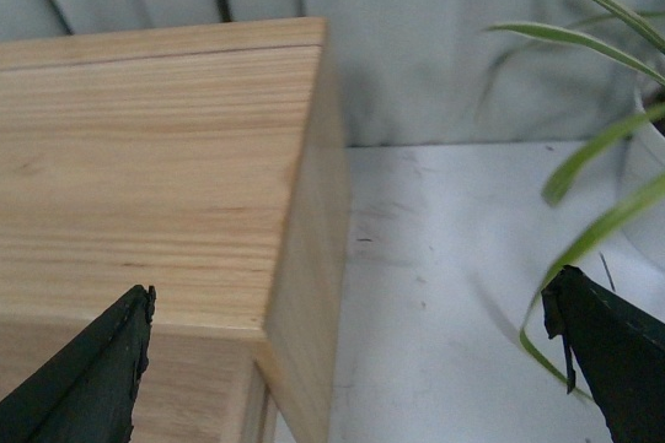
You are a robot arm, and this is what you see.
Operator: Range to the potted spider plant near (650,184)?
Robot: 12.6 inches.
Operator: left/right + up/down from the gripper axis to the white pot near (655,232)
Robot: Right: 11.4 inches; down: 6.7 inches.
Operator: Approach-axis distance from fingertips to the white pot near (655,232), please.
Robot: 9.8 inches.
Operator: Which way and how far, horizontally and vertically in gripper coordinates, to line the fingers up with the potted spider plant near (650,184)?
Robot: Right: 9.0 inches; down: 3.7 inches.
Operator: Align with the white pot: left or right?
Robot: Right.
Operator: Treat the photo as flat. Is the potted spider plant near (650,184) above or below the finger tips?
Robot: Above.
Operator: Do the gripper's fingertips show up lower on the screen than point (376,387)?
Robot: No.
